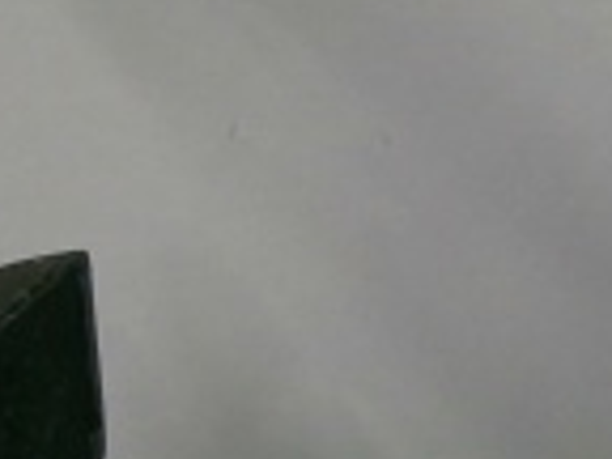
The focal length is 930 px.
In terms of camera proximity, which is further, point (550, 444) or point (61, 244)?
point (61, 244)

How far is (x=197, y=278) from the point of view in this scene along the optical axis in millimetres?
138

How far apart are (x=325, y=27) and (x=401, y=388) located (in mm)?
67

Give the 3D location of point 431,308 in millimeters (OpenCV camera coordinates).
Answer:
(18, 11, 128)

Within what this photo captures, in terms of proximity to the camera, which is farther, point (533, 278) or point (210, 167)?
point (210, 167)

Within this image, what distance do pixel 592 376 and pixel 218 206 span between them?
6.1cm

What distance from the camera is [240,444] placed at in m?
0.123

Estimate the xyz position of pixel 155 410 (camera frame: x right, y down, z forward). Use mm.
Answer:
(-19, 24, 128)

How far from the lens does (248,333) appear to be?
13.1cm

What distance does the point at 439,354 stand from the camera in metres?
0.124

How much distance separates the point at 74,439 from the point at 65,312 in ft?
0.040

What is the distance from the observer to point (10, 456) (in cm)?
7.9

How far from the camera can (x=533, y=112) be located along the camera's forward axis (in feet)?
0.465

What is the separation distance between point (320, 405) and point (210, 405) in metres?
0.015

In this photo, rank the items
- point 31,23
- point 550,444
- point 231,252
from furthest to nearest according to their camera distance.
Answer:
1. point 31,23
2. point 231,252
3. point 550,444

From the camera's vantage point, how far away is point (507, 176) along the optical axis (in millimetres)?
136

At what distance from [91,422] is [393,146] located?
69mm

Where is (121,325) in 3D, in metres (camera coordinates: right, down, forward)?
(-0.025, 0.013, 0.136)

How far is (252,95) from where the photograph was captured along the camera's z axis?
15.3cm

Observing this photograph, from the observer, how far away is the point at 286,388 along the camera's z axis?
0.126 metres

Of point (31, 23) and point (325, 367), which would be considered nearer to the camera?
point (325, 367)

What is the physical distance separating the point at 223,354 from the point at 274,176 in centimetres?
3.0

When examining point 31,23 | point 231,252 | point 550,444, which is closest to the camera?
point 550,444
